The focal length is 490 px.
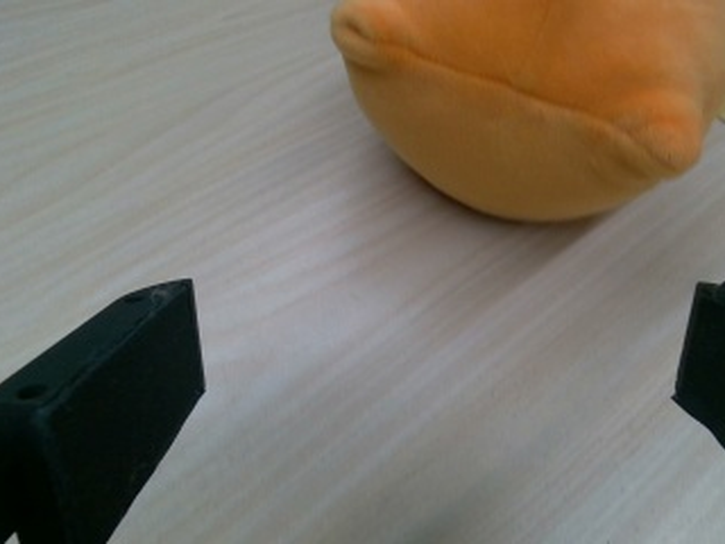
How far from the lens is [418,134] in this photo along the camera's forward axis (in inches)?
6.64

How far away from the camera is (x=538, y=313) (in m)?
0.176

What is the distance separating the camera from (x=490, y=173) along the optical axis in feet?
0.551

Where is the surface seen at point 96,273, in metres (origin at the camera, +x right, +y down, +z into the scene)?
(-0.098, 0.000, 0.187)

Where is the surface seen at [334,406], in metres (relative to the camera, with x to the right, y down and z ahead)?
(-0.009, 0.043, 0.159)

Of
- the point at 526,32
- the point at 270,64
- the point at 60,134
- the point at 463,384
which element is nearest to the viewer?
the point at 526,32

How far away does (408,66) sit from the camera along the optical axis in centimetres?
14.9

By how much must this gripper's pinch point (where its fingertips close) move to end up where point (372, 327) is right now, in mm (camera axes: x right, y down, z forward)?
(-13, 12, 61)

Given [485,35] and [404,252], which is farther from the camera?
[404,252]

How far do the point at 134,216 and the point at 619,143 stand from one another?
179 millimetres

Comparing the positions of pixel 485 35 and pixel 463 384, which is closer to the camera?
pixel 485 35

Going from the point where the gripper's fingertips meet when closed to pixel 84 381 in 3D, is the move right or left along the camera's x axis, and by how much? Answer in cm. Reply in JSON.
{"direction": "left", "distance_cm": 5.2}

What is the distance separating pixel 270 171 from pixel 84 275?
8.2 centimetres

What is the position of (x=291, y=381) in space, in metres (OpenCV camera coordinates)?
(-0.023, 0.036, 0.163)

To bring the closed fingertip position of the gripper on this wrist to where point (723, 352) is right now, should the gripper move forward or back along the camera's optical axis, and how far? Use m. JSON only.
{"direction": "back", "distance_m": 0.037}

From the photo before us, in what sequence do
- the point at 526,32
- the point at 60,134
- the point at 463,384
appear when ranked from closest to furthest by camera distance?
1. the point at 526,32
2. the point at 463,384
3. the point at 60,134

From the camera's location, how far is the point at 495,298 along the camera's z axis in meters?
0.180

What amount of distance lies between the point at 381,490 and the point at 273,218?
11.1 cm

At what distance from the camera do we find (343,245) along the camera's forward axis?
0.193 meters

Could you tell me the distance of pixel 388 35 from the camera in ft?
0.475

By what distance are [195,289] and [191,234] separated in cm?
2.5

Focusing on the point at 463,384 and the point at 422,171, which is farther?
the point at 422,171

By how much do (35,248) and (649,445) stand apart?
0.747ft

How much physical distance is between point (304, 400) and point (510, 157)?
104 millimetres

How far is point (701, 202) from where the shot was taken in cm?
20.5

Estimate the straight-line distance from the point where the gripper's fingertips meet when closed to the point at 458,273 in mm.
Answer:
76

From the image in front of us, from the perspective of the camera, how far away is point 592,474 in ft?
0.476
